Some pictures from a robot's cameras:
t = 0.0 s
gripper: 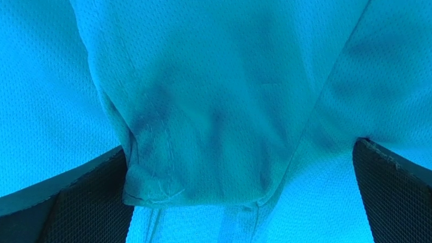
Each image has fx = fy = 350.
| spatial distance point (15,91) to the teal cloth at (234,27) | 8.7 centimetres |
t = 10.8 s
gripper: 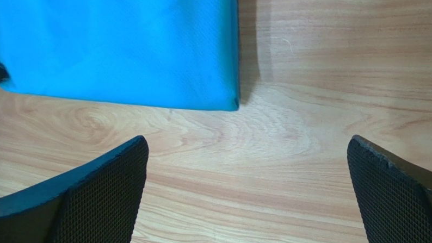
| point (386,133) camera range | 17.3 centimetres |
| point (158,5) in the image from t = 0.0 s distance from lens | 12.5 centimetres |
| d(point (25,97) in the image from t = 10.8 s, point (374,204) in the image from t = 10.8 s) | 30.0 centimetres |
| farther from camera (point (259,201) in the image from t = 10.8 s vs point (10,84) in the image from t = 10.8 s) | point (10,84) in the image from t = 10.8 s |
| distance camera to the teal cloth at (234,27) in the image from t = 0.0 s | 13.1 centimetres |
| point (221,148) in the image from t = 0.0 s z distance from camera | 14.4 centimetres |
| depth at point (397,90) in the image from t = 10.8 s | 16.4 centimetres |
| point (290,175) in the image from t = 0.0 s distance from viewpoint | 15.0 centimetres |
